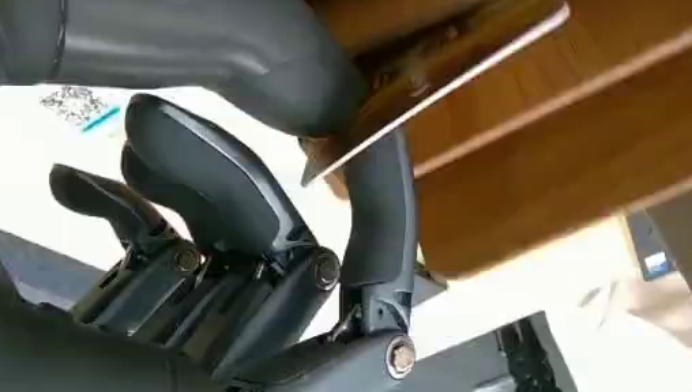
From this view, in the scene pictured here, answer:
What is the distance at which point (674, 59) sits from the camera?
6.04 inches

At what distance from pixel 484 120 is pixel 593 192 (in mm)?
35

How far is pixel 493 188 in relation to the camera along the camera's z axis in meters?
0.162

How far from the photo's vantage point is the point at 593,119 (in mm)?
157

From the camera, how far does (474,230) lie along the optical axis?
0.523 feet

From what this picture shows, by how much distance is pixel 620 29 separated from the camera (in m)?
0.135

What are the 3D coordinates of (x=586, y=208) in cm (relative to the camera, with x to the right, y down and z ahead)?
(6.1, 0.3, 14.8)

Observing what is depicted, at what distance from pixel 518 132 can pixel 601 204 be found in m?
0.032

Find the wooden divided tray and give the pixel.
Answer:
[654, 64]

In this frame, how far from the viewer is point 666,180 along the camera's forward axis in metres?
0.141

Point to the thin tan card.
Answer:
(437, 60)

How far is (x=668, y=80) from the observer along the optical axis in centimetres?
15.2

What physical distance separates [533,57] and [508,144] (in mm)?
30

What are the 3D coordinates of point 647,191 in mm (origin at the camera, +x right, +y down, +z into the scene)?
(74, -1, 142)

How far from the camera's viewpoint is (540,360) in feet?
6.598

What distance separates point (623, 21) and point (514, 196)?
50mm
